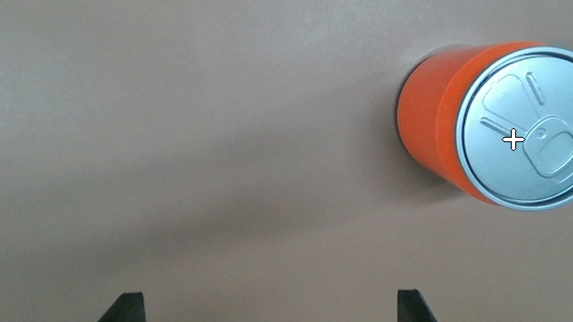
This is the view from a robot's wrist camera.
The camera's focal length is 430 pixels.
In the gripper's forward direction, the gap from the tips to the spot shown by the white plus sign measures 27 cm.
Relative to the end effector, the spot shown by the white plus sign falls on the right.
